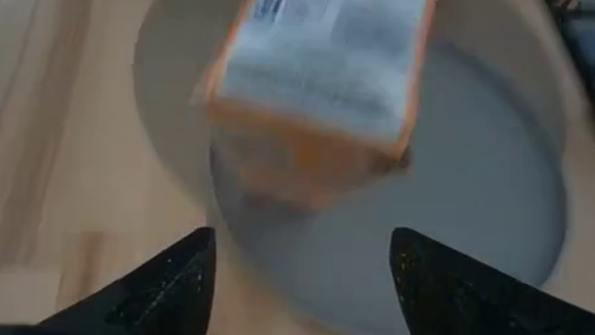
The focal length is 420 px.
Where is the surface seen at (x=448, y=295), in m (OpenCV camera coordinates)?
(0.028, 0.024, 0.080)

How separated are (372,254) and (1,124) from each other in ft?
0.956

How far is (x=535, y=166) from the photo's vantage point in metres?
0.339

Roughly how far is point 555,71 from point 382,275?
10.87 inches

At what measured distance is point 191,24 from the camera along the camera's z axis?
0.378 metres

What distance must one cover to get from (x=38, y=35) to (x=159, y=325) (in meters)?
0.377

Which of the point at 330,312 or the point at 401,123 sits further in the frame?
the point at 330,312

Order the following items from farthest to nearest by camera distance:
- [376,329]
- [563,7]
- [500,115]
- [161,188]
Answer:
[563,7] → [500,115] → [161,188] → [376,329]

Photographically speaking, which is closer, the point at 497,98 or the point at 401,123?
the point at 401,123

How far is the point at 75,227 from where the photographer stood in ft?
0.911

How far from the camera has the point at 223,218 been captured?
0.935 ft

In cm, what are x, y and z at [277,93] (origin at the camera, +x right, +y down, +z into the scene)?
(-0.5, -1.9, 10.9)

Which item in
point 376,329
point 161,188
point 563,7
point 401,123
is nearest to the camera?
point 401,123

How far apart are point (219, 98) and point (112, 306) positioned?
6.3 cm

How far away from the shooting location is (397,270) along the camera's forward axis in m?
0.104

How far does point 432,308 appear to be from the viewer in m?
0.086

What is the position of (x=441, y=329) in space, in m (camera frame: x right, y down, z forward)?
(0.028, 0.032, 0.083)

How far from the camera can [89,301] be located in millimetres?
65

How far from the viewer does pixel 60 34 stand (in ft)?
1.165

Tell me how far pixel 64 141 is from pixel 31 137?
25 mm

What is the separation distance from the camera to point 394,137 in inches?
4.28

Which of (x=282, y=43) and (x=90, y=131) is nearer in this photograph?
(x=282, y=43)

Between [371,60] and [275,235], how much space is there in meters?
0.193
